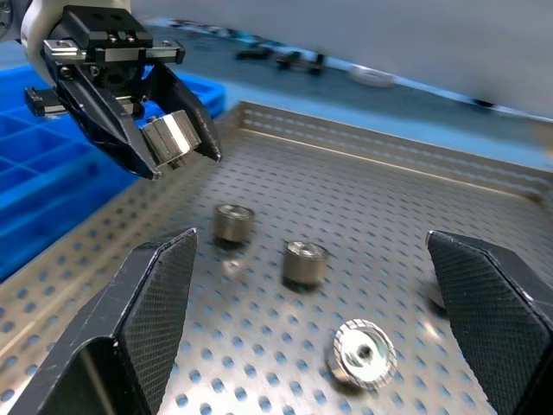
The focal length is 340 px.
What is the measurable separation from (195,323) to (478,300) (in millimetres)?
189

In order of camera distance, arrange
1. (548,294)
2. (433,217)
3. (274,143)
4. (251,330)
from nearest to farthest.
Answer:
1. (548,294)
2. (251,330)
3. (433,217)
4. (274,143)

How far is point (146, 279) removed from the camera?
70mm

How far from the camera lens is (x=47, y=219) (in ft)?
0.84

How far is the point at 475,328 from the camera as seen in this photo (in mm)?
78

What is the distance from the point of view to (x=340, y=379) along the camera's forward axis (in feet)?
0.69

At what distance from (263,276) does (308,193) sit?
0.13 metres

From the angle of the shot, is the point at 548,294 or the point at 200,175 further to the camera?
the point at 200,175

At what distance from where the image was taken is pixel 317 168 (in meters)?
0.41

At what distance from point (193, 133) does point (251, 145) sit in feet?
0.80

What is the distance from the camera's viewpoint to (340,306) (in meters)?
0.26

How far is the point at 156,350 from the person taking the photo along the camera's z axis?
70 millimetres

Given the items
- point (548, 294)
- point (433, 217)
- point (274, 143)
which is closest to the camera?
point (548, 294)

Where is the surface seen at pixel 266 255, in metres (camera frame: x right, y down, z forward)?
(-0.002, 0.041, 0.291)

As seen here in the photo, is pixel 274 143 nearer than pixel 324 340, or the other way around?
pixel 324 340

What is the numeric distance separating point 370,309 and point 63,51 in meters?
0.26

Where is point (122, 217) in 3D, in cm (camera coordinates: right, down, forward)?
(-12.5, 0.8, 29.1)

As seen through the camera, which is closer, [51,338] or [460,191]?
[51,338]

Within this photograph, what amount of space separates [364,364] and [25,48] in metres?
0.28

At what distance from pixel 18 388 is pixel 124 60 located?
196 mm

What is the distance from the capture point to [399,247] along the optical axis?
31.3 cm

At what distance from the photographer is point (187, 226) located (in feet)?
1.02

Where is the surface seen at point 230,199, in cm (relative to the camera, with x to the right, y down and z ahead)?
(-4.0, -0.9, 34.8)
